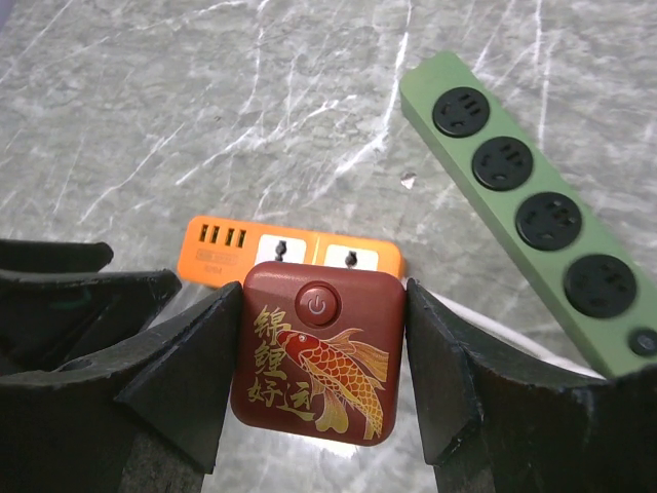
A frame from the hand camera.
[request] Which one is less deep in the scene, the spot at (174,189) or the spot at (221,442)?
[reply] The spot at (221,442).
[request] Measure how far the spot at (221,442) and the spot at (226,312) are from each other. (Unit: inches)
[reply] About 8.1 inches.
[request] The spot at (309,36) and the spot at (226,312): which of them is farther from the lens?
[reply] The spot at (309,36).
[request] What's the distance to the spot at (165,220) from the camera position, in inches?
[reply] About 13.4 inches.
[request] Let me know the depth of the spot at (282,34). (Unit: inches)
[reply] About 13.9 inches.
